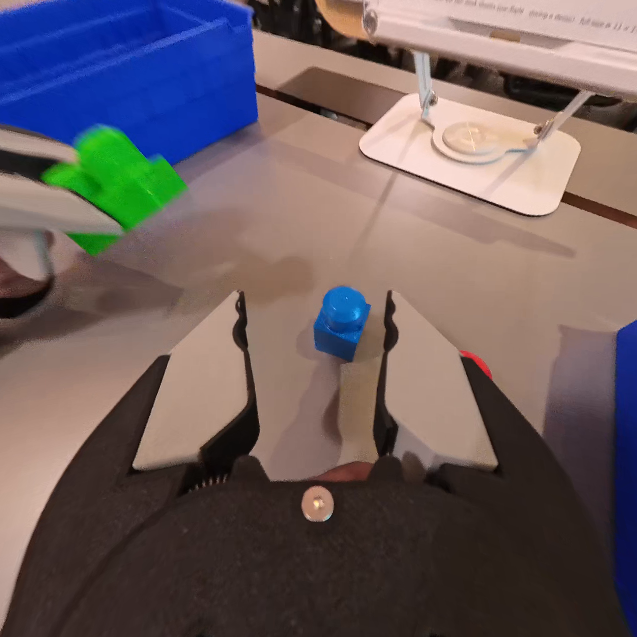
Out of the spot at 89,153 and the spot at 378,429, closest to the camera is the spot at 378,429.
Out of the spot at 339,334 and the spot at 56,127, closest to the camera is the spot at 339,334.
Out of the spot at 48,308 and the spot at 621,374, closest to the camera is the spot at 621,374.
